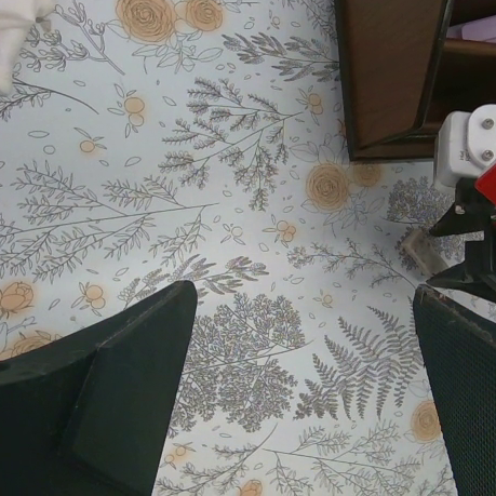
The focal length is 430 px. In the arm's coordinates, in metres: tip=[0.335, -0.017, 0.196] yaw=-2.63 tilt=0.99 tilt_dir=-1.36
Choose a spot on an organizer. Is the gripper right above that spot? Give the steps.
Organizer: pixel (407, 75)
Spot straight below the gripper: (203, 273)
Gap right in the picture ≈ 0.112 m
Gap up in the picture ≈ 0.133 m
Picture right, in the arm's axes = (cos(yaw), sin(yaw)) = (cos(-2.63), sin(-2.63)) = (-0.872, -0.490)
Picture up, in the arm's axes = (-sin(yaw), cos(yaw)) = (0.490, -0.872)
Move = gap right · picture right + gap up · picture up = 0.112 · (-0.872, -0.490) + 0.133 · (0.490, -0.872) = (-0.032, -0.171) m
Goal = tip + move = (0.335, -0.017) + (-0.032, -0.171) = (0.303, -0.188) m
Length of the move = √((-0.032)² + (-0.171)²) = 0.174 m
Lined up (within 0.02 m)? 0.174 ≥ 0.02, so no
